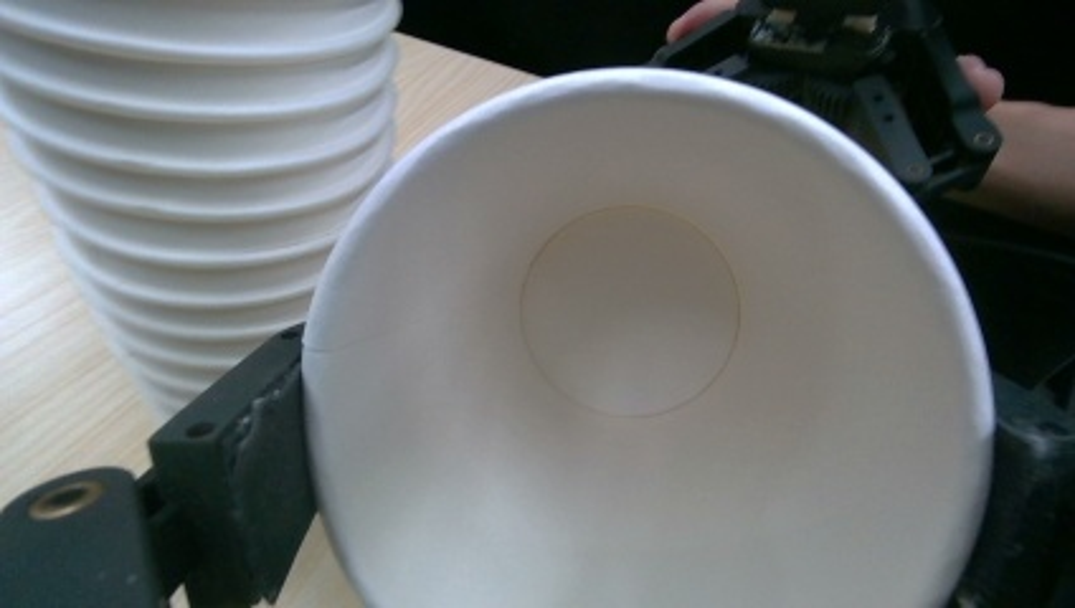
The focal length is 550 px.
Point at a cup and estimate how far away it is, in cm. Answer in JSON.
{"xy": [635, 315], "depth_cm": 12.3}
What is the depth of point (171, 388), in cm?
16.0
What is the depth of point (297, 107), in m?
0.12
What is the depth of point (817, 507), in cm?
8.4
